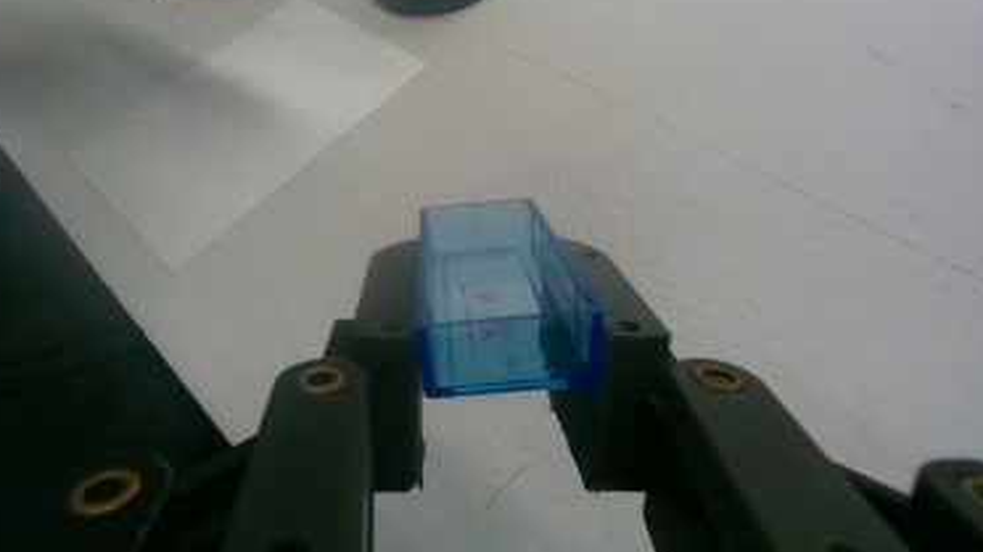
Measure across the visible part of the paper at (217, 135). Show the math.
True span ≈ 14.5 cm
Endpoints: (123, 213), (352, 26)
Apparent span = √((352 - 123)² + (213 - 26)²) = 296 px
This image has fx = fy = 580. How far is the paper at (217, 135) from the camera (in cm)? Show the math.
Depth = focal length · true span / apparent span = 580 · 14.5 / 296 = 28.4 cm
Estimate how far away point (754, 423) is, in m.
0.06
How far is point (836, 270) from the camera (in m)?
0.19
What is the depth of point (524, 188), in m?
0.23
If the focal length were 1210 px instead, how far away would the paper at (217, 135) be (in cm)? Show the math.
Depth = focal length · true span / apparent span = 1210 · 14.5 / 296 = 59.3 cm
